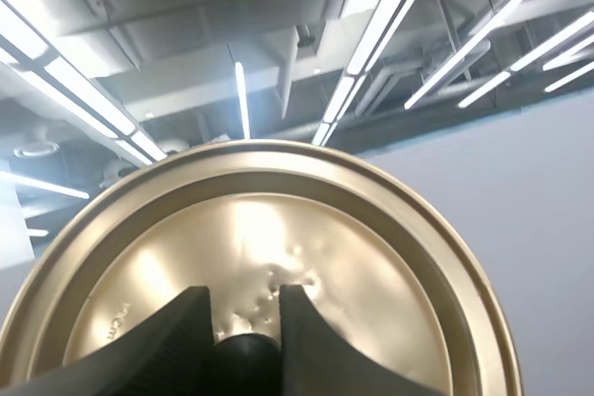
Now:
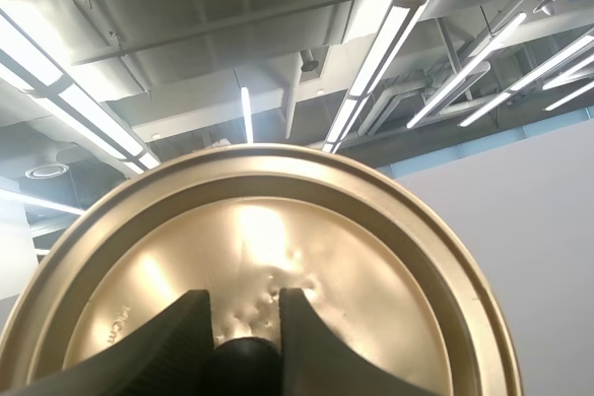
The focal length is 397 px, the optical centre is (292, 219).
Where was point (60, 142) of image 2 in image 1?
[49, 120]
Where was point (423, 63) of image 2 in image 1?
[422, 41]
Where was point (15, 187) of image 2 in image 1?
[5, 166]
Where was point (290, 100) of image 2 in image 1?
[286, 78]
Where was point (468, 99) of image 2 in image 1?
[467, 78]
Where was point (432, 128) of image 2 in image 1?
[430, 109]
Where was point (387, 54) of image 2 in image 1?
[385, 30]
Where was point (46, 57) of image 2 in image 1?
[30, 28]
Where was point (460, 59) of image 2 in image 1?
[460, 37]
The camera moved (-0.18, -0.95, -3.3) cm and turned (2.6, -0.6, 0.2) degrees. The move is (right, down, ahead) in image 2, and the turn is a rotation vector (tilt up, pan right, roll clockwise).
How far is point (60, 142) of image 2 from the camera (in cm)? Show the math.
In image 1: (49, 120)
Lens distortion: small
With the camera's turn undone = (49, 120) rotated by (-2.6, 0.6, -0.2) degrees = (57, 140)
Shift in x = 57 - 60 = -3 px, too small to triangulate
Estimated depth ~ 337.0 cm
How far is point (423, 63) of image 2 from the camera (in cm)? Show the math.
In image 1: (422, 41)
Lens distortion: small
With the camera's turn undone = (422, 41) rotated by (-2.6, 0.6, -0.2) degrees = (424, 61)
Shift in y = 61 - 63 = -2 px, too small to triangulate
Estimated depth ~ 454.0 cm
